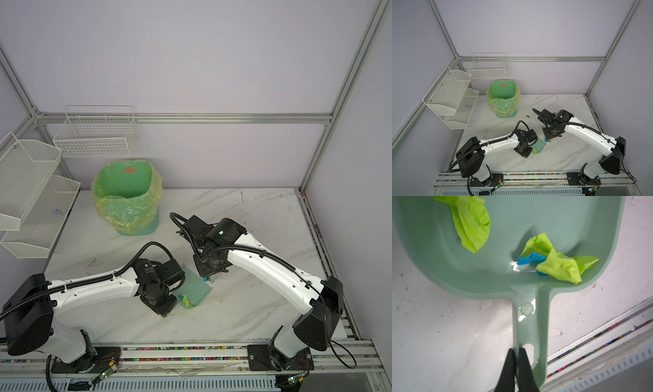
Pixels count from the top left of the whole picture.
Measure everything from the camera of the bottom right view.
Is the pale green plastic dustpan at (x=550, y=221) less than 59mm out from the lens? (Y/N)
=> N.
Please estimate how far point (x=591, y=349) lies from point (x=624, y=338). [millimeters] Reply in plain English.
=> Close to 55mm.
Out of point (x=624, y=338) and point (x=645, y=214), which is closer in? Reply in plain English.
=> point (x=645, y=214)
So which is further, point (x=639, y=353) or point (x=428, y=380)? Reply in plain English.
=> point (x=639, y=353)
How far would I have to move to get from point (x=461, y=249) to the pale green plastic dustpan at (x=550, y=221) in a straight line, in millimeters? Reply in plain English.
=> Straight line: 78mm.
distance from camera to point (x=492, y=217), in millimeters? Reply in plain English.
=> It's roughly 86mm from the lens.
